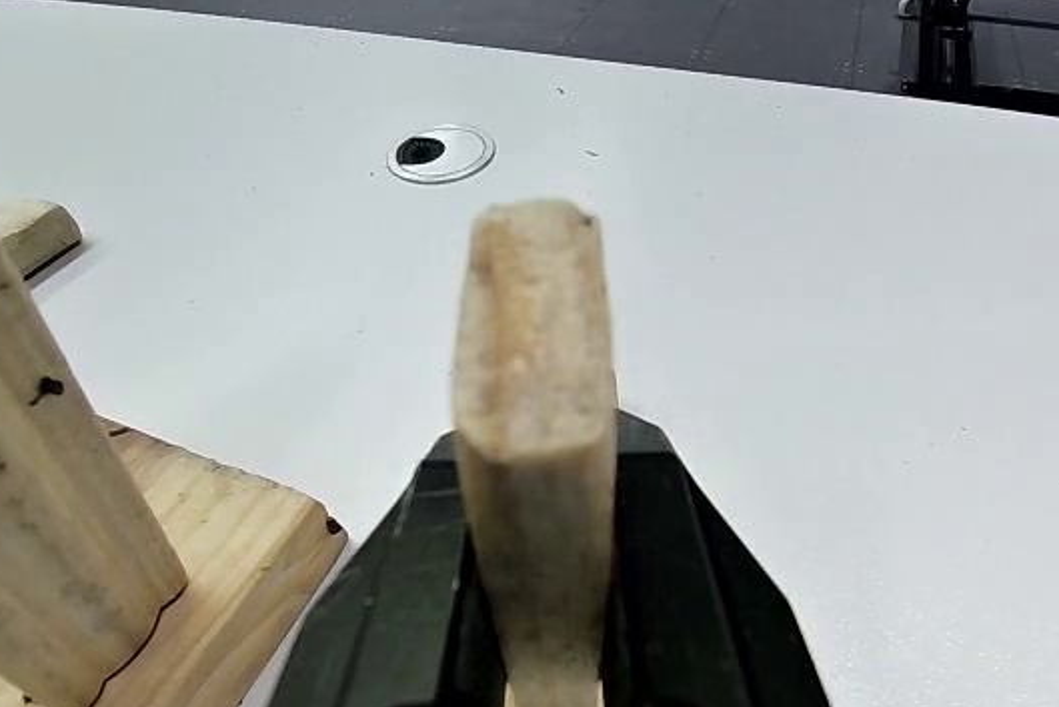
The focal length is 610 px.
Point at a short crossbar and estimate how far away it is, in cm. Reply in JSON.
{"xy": [535, 403], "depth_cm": 5.5}
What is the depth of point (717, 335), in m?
0.22
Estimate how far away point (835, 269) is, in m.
0.23
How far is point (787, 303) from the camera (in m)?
0.22
